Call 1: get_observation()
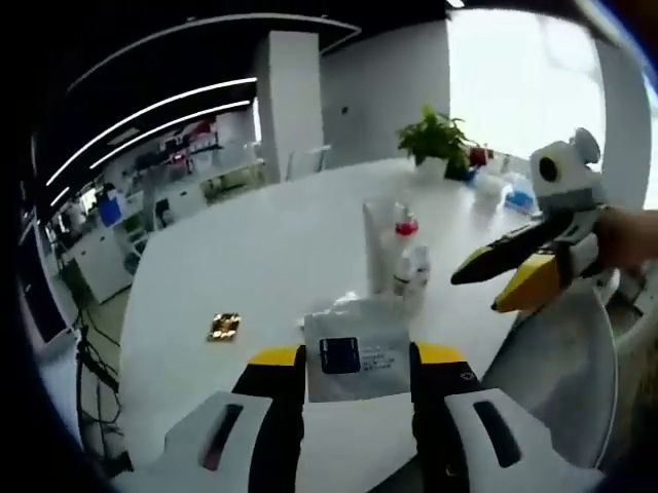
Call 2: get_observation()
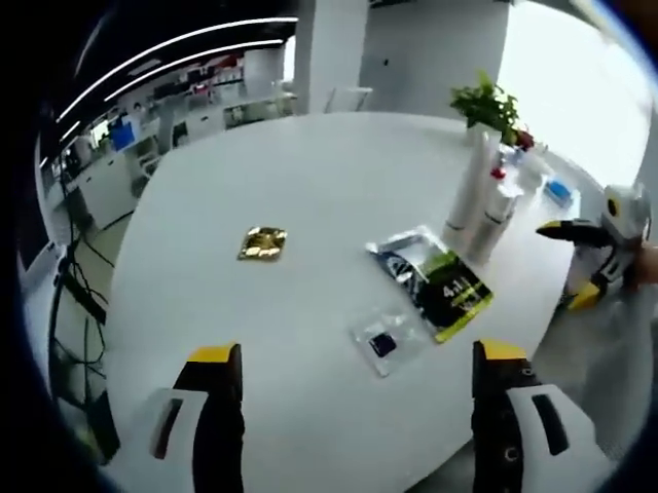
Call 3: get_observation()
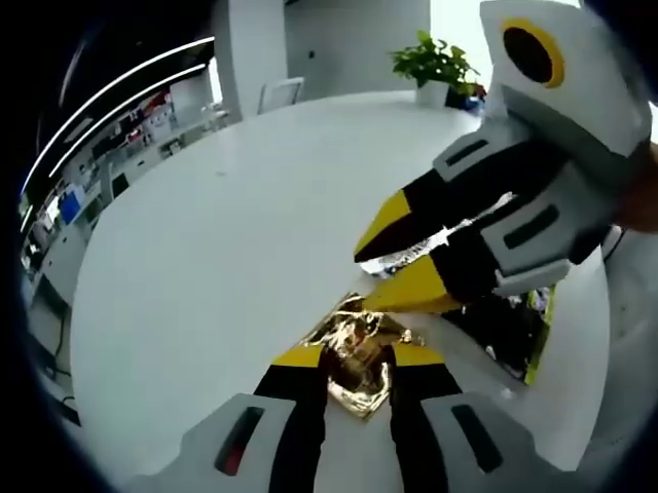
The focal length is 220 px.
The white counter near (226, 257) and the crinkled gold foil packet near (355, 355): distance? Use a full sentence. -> A string stretched from the white counter near (226, 257) to the crinkled gold foil packet near (355, 355) would measure 15.1 centimeters.
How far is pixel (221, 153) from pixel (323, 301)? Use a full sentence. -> A string stretched from pixel (221, 153) to pixel (323, 301) would measure 49.6 centimeters.
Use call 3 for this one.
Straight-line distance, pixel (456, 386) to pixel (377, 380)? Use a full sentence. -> A string stretched from pixel (456, 386) to pixel (377, 380) would measure 6.4 centimeters.
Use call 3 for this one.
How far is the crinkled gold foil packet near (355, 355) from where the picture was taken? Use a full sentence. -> The depth of the crinkled gold foil packet near (355, 355) is 12.6 centimeters.
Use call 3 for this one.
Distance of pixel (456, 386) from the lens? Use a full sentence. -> From the look of it, pixel (456, 386) is 6.1 centimeters from the camera.
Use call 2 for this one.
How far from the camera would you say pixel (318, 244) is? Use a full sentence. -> Looking through the camera, pixel (318, 244) is about 30.2 centimeters away.
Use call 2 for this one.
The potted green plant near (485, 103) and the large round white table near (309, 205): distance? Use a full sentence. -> The Euclidean distance from the potted green plant near (485, 103) to the large round white table near (309, 205) measures 96.7 centimeters.
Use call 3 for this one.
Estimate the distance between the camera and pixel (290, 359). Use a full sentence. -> Pixel (290, 359) sits 8.9 centimeters from the camera.
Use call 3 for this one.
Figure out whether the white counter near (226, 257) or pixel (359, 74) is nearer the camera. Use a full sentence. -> Out of pixel (359, 74) and the white counter near (226, 257), closest to the camera is the white counter near (226, 257).
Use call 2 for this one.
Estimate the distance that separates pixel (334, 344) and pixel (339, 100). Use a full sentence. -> Going straight from pixel (334, 344) to pixel (339, 100) covers 125.0 centimeters.
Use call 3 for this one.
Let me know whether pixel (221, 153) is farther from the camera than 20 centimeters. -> yes
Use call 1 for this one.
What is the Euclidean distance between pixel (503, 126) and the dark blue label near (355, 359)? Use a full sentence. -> The straight-line distance between pixel (503, 126) and the dark blue label near (355, 359) is 244.9 centimeters.
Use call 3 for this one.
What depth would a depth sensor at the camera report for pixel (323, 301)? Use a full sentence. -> Pixel (323, 301) sits 15.4 centimeters from the camera.
